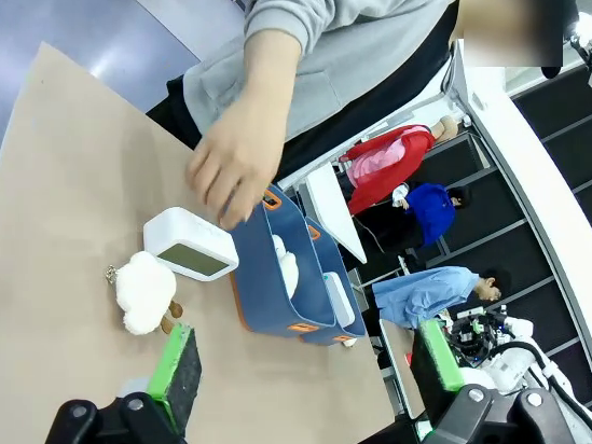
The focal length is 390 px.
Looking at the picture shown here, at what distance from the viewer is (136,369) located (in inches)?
14.93

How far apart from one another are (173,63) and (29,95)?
264.1 centimetres

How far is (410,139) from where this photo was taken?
246.2 cm

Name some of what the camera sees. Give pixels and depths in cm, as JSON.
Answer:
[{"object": "loose clock", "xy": [190, 251], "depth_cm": 48.0}]

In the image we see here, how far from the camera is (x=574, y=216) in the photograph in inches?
147.87

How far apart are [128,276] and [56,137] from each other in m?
0.19

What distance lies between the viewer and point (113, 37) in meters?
2.09

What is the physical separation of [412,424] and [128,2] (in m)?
3.37

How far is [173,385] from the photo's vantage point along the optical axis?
0.11m

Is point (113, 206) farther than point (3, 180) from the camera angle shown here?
Yes

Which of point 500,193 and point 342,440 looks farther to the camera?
point 500,193

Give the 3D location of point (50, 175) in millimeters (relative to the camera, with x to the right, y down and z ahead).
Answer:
(-274, -53, 375)

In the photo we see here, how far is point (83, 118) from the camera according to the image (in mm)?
461

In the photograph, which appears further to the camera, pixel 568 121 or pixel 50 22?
pixel 568 121

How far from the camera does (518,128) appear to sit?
4.51 m

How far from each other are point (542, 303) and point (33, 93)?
15.518 feet

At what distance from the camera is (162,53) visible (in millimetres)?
2625

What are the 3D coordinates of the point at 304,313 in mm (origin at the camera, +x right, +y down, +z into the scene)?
(17, 182, 768)
